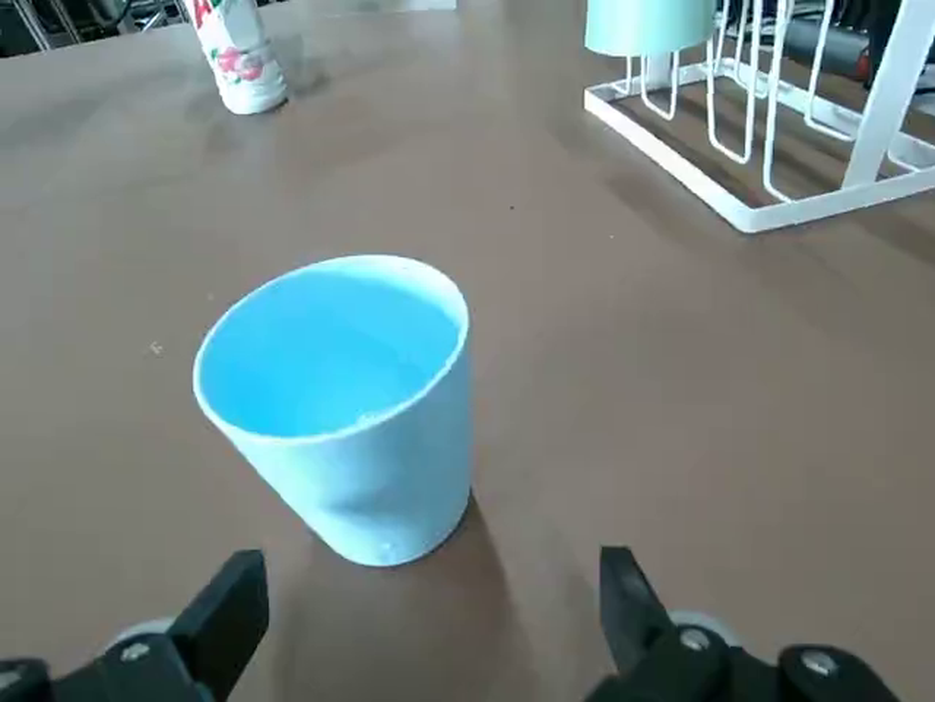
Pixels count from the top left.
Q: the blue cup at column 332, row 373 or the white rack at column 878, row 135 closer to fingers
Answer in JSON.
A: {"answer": "blue cup"}
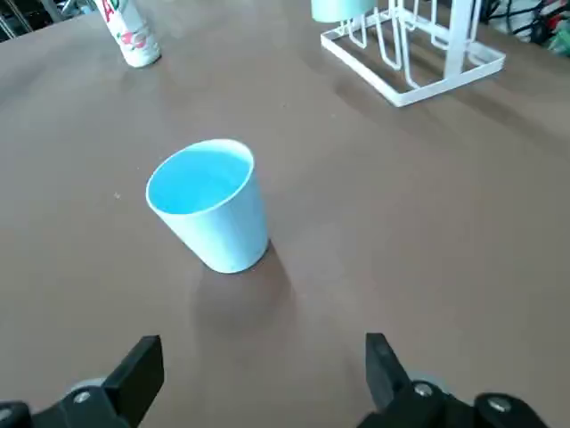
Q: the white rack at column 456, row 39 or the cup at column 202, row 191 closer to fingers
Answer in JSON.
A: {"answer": "cup"}
